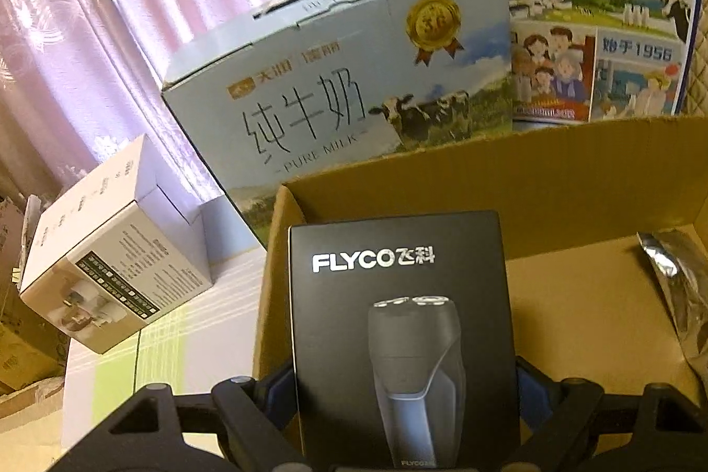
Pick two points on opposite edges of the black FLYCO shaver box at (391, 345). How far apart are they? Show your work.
True size: about 7.5 cm
Edges: (293, 353), (512, 337)
Size in pixels = sqrt((512 - 293)^2 + (353 - 337)^2) = 220 px
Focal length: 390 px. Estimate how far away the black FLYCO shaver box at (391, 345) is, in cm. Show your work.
Depth = focal length * true size / size in pixels = 390 * 7.5 / 220 = 13.3 cm
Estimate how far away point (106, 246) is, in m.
0.265
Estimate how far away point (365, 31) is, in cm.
23.9
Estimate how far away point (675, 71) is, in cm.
29.2
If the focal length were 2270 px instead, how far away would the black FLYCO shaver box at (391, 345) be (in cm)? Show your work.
Depth = focal length * true size / size in pixels = 2270 * 7.5 / 220 = 77.4 cm
